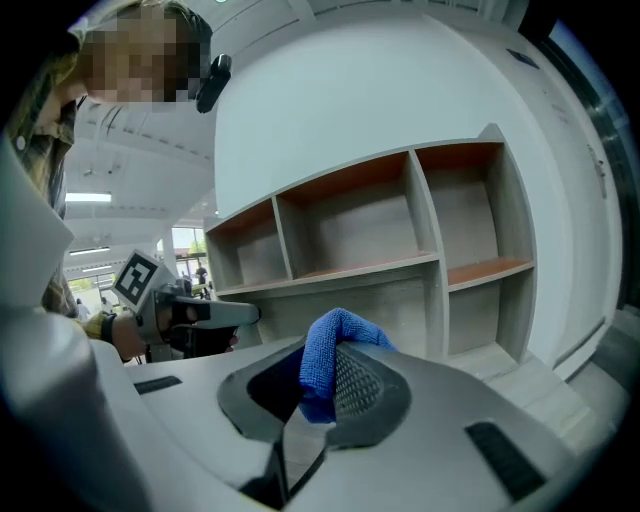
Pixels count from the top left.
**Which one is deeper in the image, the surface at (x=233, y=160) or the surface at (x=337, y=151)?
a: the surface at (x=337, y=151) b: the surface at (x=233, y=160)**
b

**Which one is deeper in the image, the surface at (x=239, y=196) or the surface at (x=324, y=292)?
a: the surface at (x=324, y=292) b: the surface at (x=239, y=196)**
b

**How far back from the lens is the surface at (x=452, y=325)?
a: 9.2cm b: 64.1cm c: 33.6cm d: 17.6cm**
c

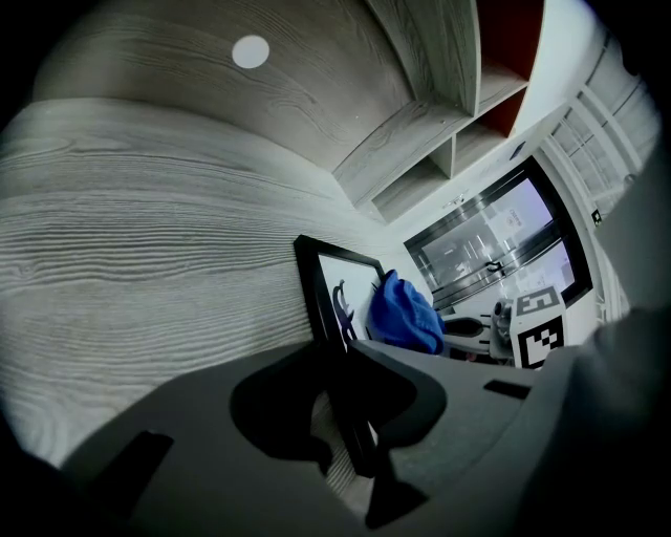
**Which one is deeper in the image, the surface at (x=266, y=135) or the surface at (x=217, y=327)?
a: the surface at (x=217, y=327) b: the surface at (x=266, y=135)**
b

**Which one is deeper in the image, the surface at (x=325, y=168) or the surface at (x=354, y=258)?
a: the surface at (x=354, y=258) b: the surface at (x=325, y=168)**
b

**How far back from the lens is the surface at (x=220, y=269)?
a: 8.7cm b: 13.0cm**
a

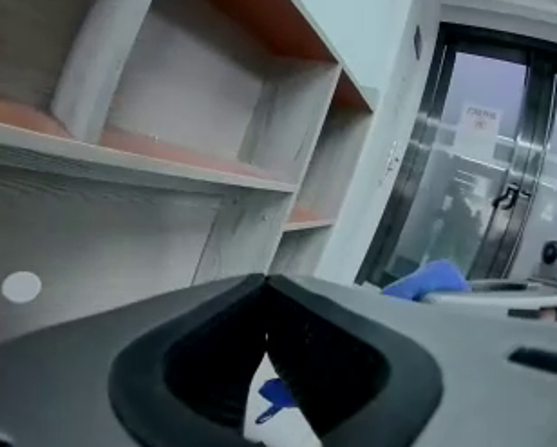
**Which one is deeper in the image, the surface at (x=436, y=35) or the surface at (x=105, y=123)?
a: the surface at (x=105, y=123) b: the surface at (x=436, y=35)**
b

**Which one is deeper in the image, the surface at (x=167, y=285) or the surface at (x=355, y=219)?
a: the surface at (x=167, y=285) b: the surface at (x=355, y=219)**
b

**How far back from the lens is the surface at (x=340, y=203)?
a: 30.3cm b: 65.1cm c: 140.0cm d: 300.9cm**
b

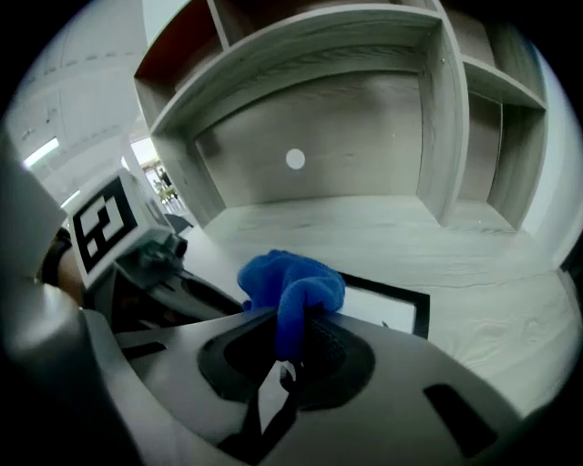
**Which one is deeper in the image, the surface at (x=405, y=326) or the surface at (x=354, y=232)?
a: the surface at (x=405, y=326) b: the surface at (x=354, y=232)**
b

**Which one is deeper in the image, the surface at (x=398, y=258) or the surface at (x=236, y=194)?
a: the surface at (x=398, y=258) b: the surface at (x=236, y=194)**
b

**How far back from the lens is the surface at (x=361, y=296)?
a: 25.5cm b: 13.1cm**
b

